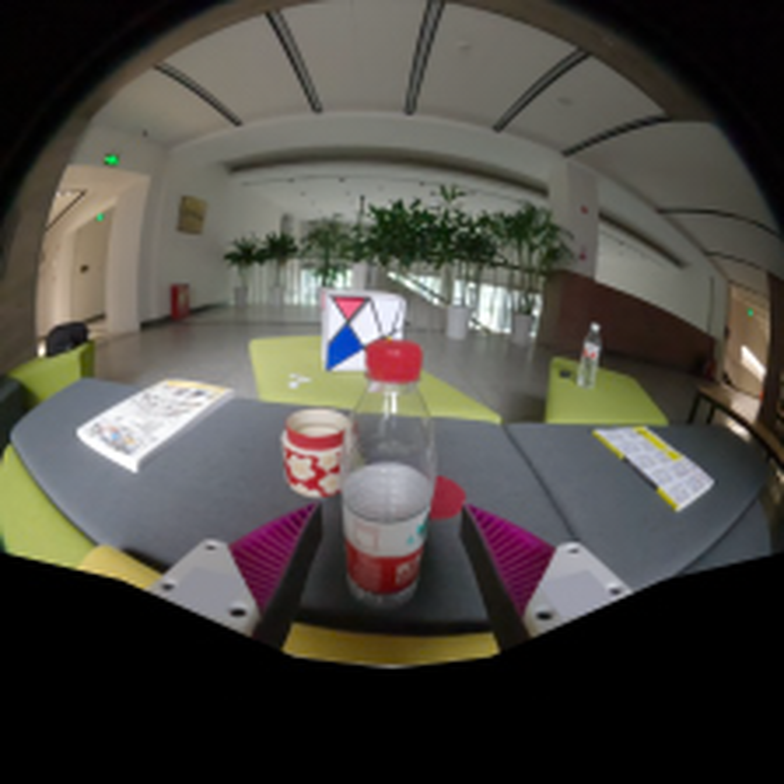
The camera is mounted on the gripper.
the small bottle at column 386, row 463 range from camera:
17.6 centimetres.
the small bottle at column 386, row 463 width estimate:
6.0 centimetres.
